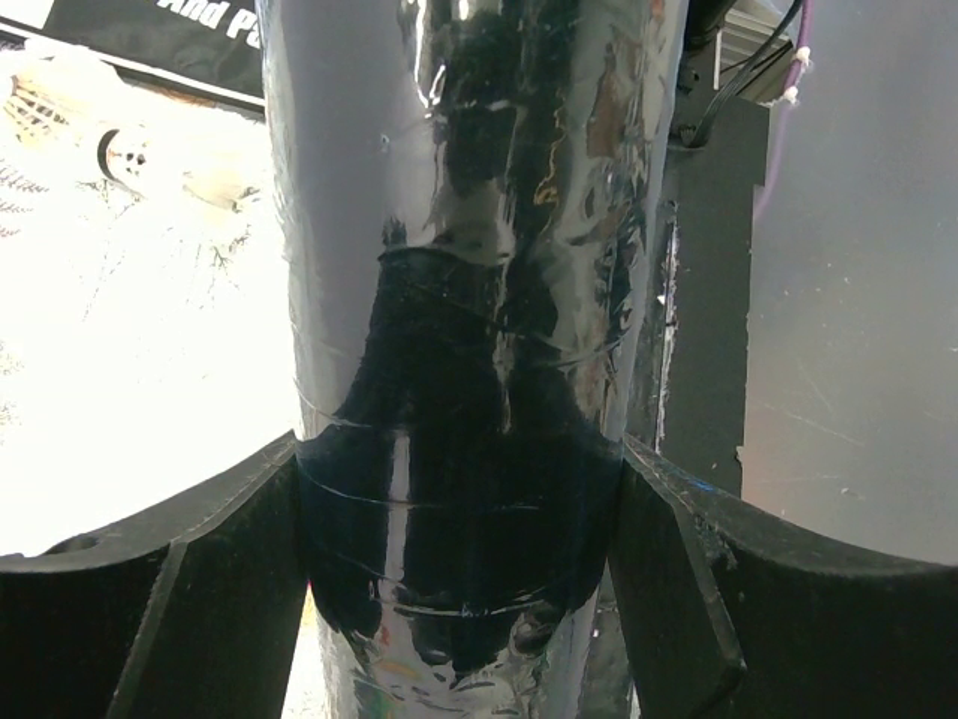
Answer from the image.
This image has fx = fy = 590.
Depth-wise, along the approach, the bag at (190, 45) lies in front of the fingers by 25.3 centimeters.
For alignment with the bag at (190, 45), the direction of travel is left.
